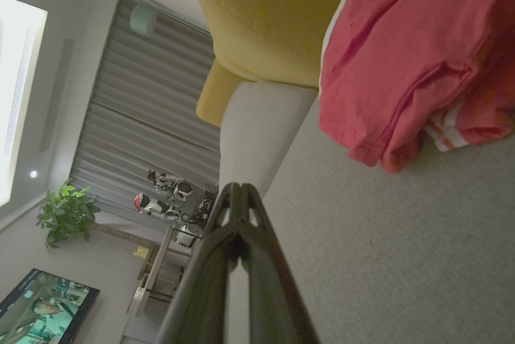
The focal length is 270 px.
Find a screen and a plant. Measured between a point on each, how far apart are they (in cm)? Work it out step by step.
Screen: pixel (32, 308), depth ≈ 236.8 cm
Plant: pixel (67, 213), depth ≈ 326.5 cm
Difference in the image plane ≈ 73.7 cm
Depth difference = 326.5 - 236.8 = 89.7 cm
Distance = sqrt(difference in the image plane^2 + depth difference^2) = sqrt(73.7^2 + 89.7^2) = 116.1 cm
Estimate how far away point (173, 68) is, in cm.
361.3
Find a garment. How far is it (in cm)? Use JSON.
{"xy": [425, 53], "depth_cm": 15.0}
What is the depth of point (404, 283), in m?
0.17
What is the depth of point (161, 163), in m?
4.02
